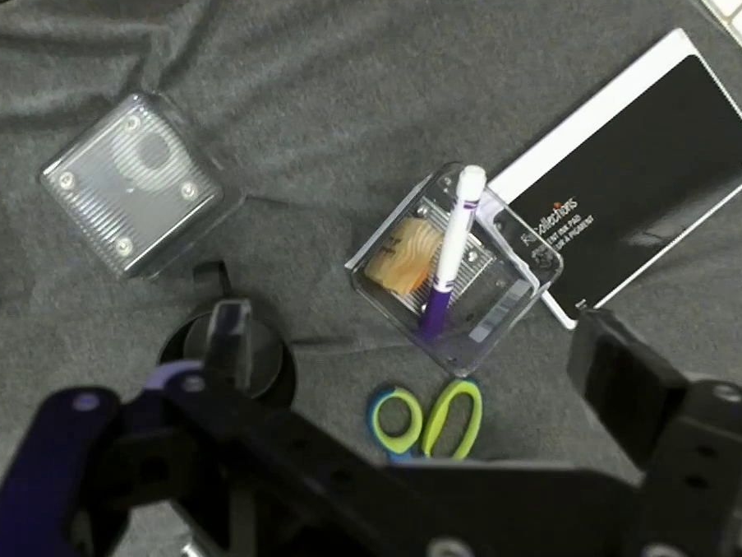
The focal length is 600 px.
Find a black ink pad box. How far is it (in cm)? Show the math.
Location: (640, 187)
Opposite edges: (570, 115), (676, 243)
Apparent span = sqrt((676 - 570)**2 + (243 - 115)**2) = 166 px
True span ~ 12.5 cm
Distance = focal length * true span / apparent span = 600 * 12.5 / 166 = 45.2 cm
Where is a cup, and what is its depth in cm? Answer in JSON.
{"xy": [282, 381], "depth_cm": 41.6}
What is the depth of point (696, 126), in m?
0.445
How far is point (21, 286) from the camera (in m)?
0.442
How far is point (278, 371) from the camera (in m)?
0.425
